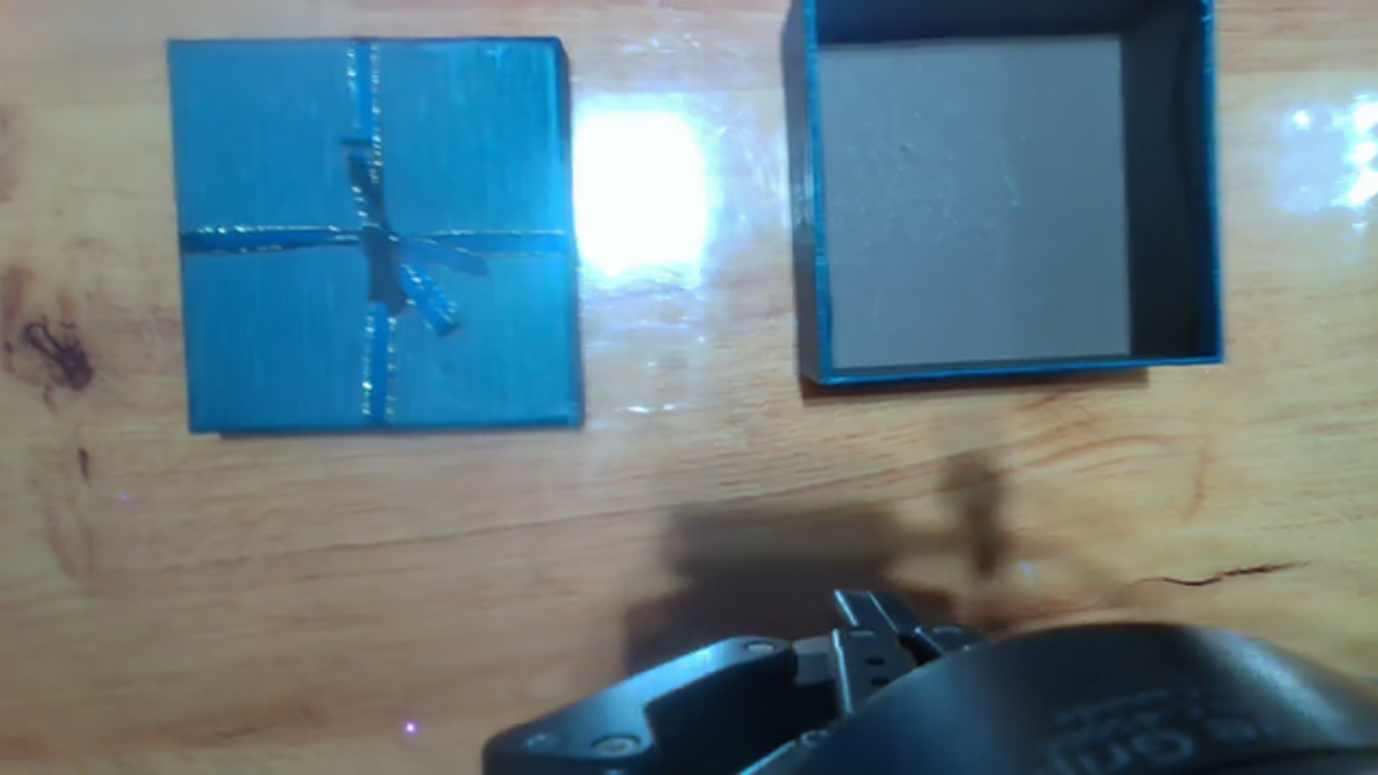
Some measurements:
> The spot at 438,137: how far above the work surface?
1.3 inches
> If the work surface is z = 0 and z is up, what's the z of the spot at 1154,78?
1.2 inches
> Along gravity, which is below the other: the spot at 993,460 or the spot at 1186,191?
the spot at 993,460
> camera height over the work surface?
16.5 inches
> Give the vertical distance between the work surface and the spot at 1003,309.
0.0 inches
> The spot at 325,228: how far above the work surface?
1.3 inches
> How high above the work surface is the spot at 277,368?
1.3 inches
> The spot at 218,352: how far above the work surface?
1.3 inches
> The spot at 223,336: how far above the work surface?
1.3 inches
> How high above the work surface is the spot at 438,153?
1.3 inches
